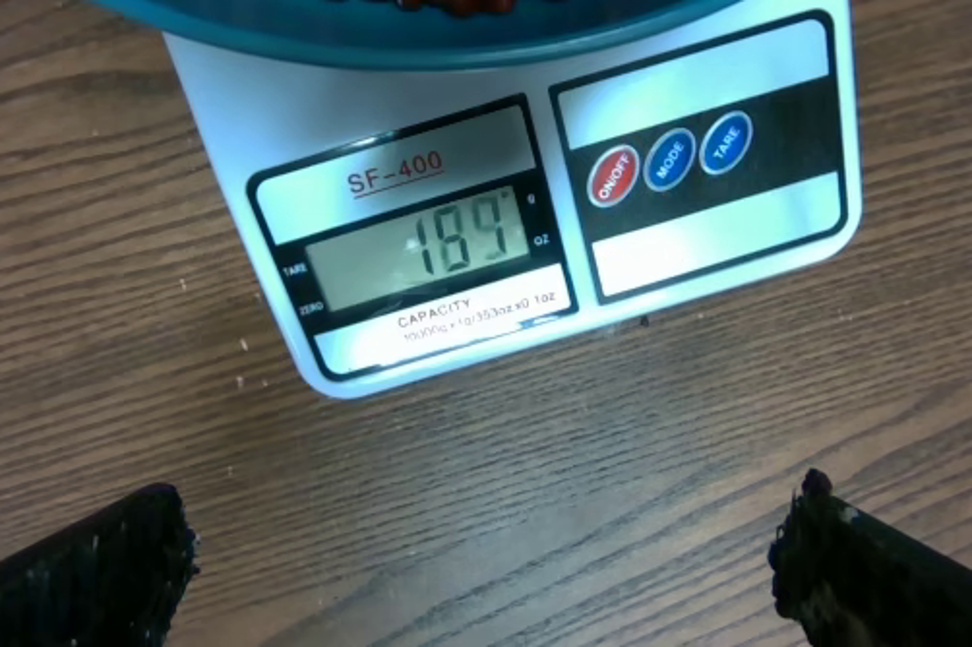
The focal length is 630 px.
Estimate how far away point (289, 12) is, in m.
0.09
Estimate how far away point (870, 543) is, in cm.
7.8
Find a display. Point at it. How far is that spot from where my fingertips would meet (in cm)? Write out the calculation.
Where the fingertips would meet: at (492, 522), depth ≈ 9.5 cm
Display: at (463, 237), depth ≈ 15.5 cm
Forward = object depth - fingertip depth = 15.5 - 9.5 = 6.0 cm
Right of the fingertips ≈ -0.8 cm
Down from the fingertips ≈ -4.9 cm
Straight-line distance = sqrt(forward^2 + right^2 + down^2) = sqrt(6.0^2 + (-0.8)^2 + (-4.9)^2) = 7.8 cm
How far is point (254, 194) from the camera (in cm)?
14.7
